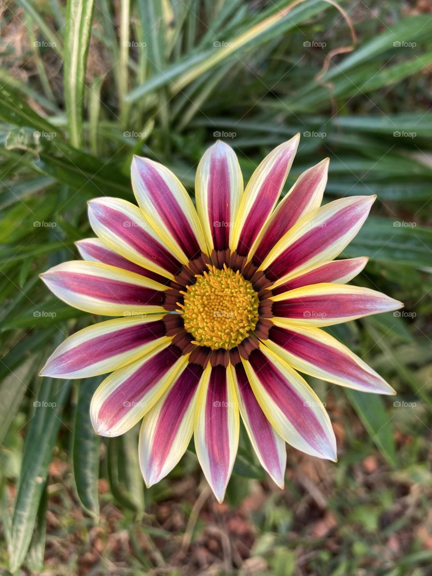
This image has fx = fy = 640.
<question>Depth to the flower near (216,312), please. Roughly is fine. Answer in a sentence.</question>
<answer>The camera sees the flower near (216,312) at a depth of 148 mm.</answer>
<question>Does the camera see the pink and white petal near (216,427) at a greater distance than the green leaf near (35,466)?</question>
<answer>no</answer>
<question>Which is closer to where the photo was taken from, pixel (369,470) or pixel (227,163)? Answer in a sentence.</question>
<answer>Of pixel (369,470) and pixel (227,163), the one in front from the camera's view is pixel (227,163).</answer>
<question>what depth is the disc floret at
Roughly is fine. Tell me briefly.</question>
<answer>The scene depth at the disc floret is 149 mm.</answer>
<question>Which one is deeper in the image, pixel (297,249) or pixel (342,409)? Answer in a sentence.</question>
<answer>Comparing how far pixel (342,409) and pixel (297,249) are from the camera, the farther is pixel (342,409).</answer>
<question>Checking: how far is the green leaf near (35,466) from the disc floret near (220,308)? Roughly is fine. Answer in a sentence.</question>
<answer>Measured point to point, the green leaf near (35,466) and the disc floret near (220,308) are 74 mm apart.</answer>
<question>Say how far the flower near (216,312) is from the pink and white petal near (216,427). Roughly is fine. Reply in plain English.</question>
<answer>Straight-line distance, the flower near (216,312) to the pink and white petal near (216,427): 26 mm.</answer>
